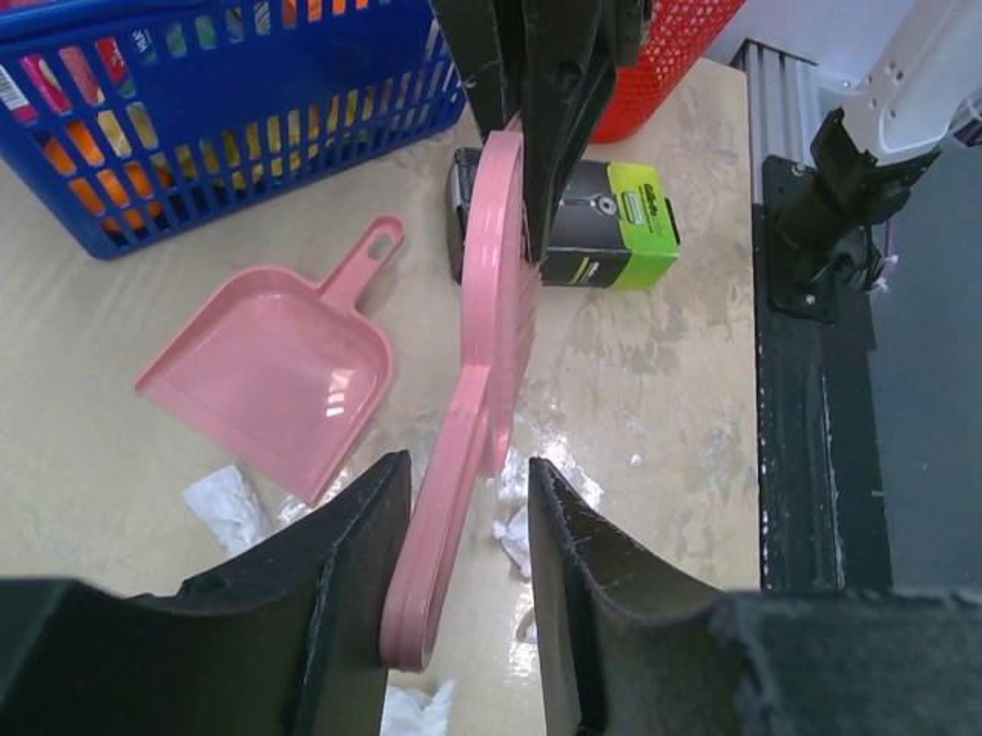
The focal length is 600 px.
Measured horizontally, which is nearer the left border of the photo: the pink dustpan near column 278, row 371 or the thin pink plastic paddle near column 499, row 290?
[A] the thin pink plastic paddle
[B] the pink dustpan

[B]

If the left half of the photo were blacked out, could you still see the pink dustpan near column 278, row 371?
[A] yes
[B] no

[B]

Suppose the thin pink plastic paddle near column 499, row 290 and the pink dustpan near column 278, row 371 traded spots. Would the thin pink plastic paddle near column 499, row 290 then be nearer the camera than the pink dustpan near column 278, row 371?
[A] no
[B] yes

[A]

